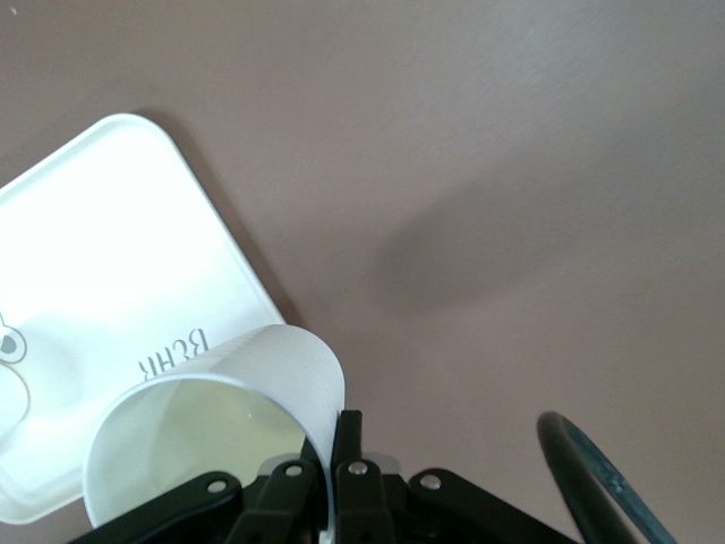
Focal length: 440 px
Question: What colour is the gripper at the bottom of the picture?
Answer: Black

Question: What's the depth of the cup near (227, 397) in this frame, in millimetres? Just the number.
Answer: 205

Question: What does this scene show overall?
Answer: A black gripper is at the bottom of the view, with a white cup tipped on its side next to it. Behind the cup lies a white tray with rounded corners and some printing, on a plain brownish surface. A dark curved cable or tube is at the lower right.

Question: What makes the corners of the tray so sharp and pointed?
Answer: They aren't sharp; they're rounded.

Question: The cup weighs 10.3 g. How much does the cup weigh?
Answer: The cup weighs 10.3 g.

